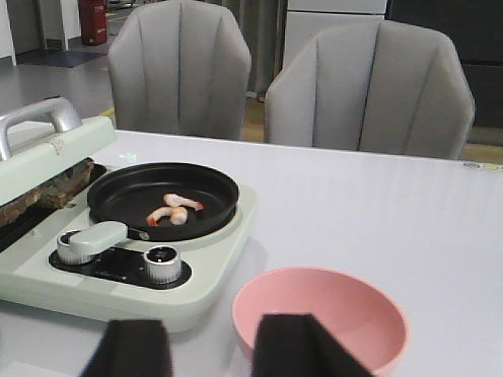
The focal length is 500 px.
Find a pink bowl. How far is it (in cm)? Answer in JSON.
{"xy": [355, 311], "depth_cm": 42.3}
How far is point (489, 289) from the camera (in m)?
0.517
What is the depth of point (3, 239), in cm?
48.4
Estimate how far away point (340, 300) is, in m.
0.431
